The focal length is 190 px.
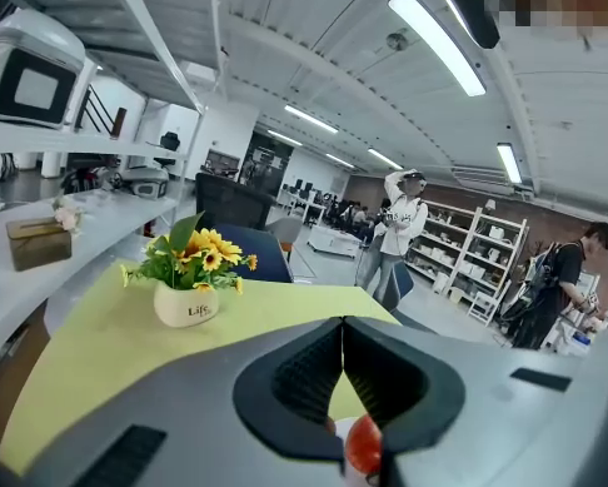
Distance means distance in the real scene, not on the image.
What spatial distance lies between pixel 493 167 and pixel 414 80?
269.7 centimetres

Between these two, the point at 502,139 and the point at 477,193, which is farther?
the point at 477,193

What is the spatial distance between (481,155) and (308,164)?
4.119 meters

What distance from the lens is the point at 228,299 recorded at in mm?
452

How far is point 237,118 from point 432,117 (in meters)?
4.611

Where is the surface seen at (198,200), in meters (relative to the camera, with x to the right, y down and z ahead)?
(-0.663, -0.251, 1.111)

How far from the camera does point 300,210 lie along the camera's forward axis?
5189 mm

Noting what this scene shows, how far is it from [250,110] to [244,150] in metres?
1.105

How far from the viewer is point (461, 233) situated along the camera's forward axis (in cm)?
350.9

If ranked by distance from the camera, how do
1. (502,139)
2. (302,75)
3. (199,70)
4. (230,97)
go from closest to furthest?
(502,139), (302,75), (199,70), (230,97)

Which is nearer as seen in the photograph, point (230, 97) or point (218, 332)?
point (218, 332)

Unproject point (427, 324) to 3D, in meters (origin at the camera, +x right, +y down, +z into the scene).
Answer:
(1.643, 1.170, 2.176)

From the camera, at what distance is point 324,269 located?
2.951m

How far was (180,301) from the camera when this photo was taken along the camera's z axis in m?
0.308

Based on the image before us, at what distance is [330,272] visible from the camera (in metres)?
2.908

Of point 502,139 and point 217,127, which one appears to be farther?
point 217,127

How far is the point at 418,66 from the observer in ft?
4.599

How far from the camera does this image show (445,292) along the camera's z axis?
3.320 meters

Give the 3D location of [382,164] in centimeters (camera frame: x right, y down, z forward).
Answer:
(204.5, -210.2, 445.4)

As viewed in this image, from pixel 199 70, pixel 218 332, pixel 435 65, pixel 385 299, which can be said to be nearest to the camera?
pixel 218 332

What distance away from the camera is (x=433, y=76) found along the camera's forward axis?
143.0 centimetres

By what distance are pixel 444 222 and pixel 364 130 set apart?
117.55 inches

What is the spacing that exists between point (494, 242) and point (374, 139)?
3.650 meters
